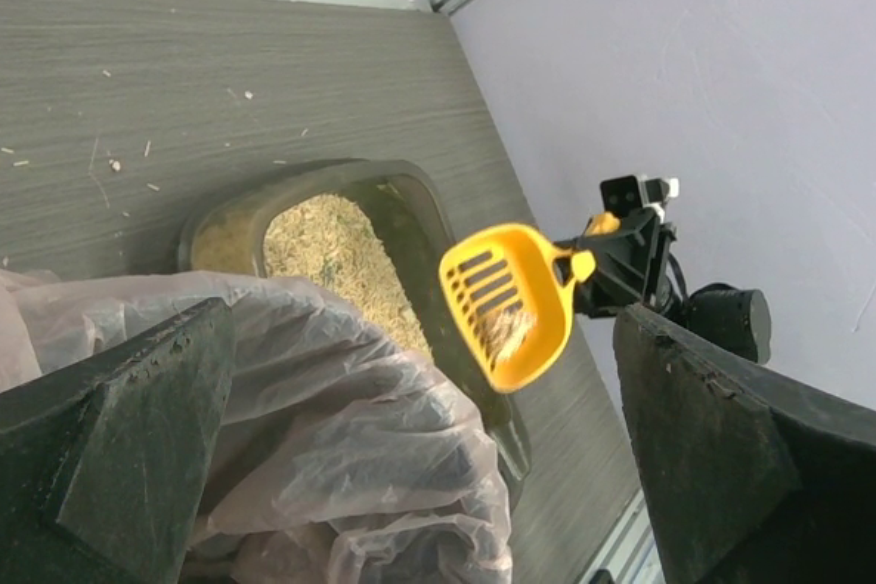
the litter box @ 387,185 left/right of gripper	left
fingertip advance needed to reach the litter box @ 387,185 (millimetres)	316
